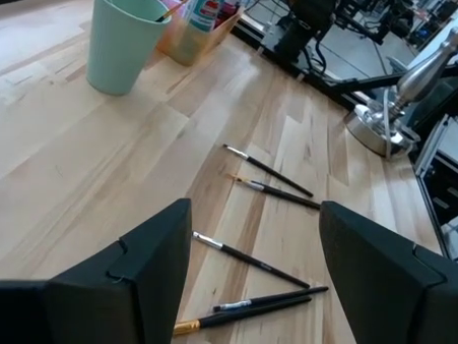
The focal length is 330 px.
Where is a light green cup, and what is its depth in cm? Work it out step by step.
Position in the image: (127, 30)
Opposite edges: (91, 35), (156, 41)
Size in the image = sqrt((156 - 91)^2 + (41 - 35)^2) = 65 px
True size ≈ 6.9 cm
Depth = focal length * true size / size in the image = 330 * 6.9 / 65 = 35.0 cm
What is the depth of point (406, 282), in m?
0.063
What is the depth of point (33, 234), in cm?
24.4
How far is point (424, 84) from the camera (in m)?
0.633
